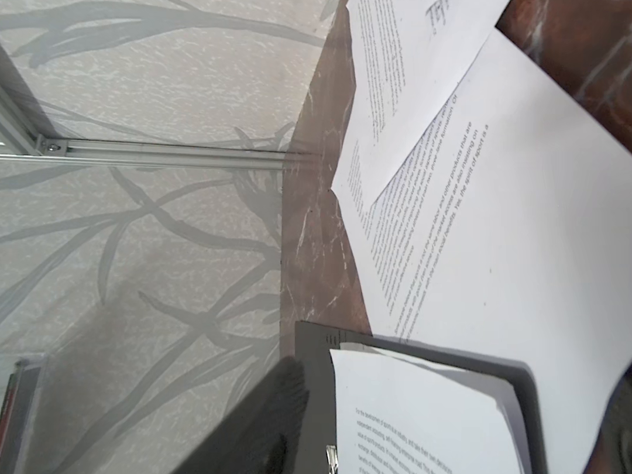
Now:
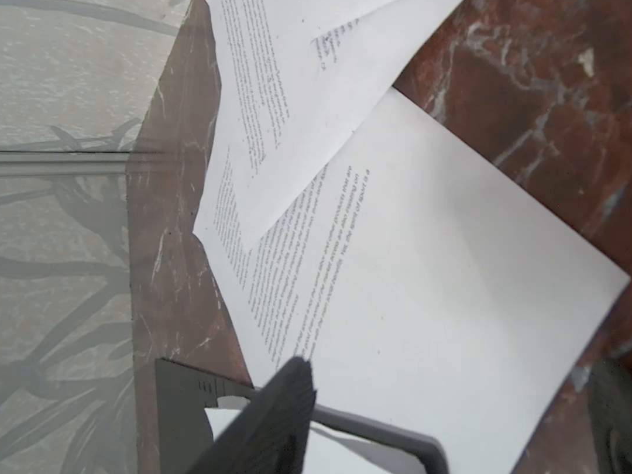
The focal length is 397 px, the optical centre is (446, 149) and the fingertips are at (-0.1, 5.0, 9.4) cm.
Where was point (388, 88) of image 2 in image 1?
[489, 33]
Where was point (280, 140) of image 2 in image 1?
[397, 107]
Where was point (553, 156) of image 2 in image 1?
out of view
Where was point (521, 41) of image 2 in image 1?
out of view
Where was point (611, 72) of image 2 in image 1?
out of view
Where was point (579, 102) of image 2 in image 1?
out of view
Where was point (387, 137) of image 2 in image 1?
[488, 81]
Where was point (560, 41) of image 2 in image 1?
out of view
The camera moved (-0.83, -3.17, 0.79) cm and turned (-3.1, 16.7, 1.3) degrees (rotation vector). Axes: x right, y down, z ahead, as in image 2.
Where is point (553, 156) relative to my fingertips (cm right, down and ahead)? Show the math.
Match in image 1: out of view, so can't triangulate
Depth by eye: about 10.7 cm
Right of the camera = (x - centre x) * depth / focal length = (553 - 446) * 10.7 / 397 = 2.9 cm
Down from the camera = (y - centre y) * depth / focal length = (156 - 149) * 10.7 / 397 = 0.2 cm
From the fingertips = (right, down, depth) - fingertips = (2.9, 0.2, 10.7) - (-0.1, 5.0, 9.4) = (3.0, -4.8, 1.3) cm
If I closed now, would that point be between the fingertips? no
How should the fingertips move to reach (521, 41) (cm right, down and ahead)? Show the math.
Match in image 1: out of view, so can't triangulate
Depth by eye: about 11.4 cm
Right of the camera: about 2.2 cm
Down from the camera: about -2.9 cm
From the fingertips = (right, down, depth) - fingertips = (2.2, -2.9, 11.4) - (-0.1, 5.0, 9.4) = (2.3, -7.9, 2.0) cm
If I closed now, would that point be between the fingertips? no
